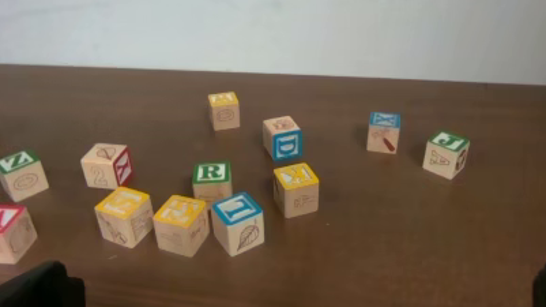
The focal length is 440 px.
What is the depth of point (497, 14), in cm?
58.4
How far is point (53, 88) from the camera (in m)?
0.606
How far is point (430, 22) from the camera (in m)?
0.599
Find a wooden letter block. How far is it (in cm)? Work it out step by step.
Pixel: (123, 210)
Endpoints: (95, 206), (151, 225)
Size in the image = √((151 - 95)² + (225 - 206)²) = 59 px
Real size ≈ 4.4 cm
Distance from the camera = focal length × real size / size in the image = 440 × 4.4 / 59 = 32.8 cm
